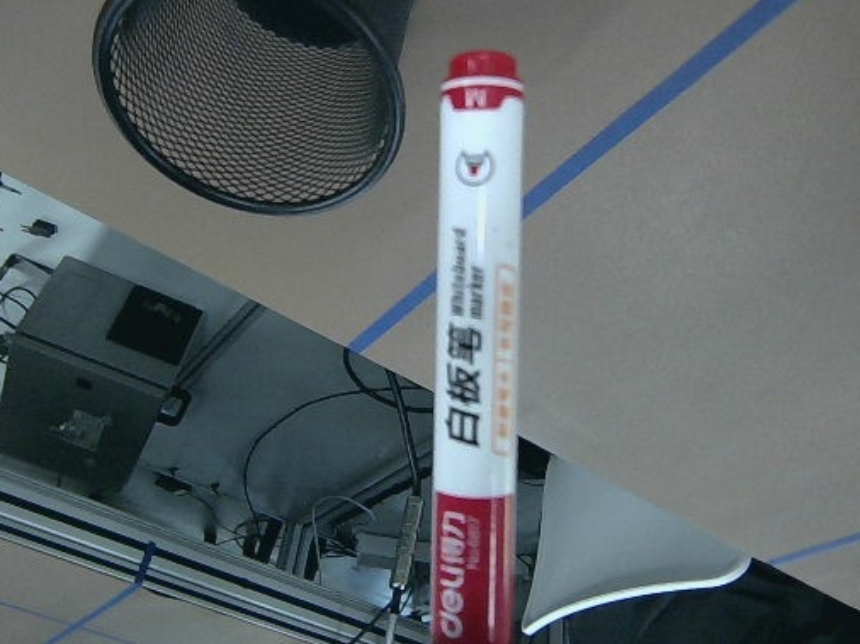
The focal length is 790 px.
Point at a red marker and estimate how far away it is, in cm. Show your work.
Location: (481, 90)
Opposite edges: (436, 361), (515, 362)
Apparent size = sqrt((515 - 436)^2 + (362 - 361)^2) = 79 px
Physical size ≈ 1.2 cm
Depth = focal length * physical size / apparent size = 790 * 1.2 / 79 = 12.0 cm
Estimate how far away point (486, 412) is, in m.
0.120
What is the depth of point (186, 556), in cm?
95.7
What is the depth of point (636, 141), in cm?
34.8
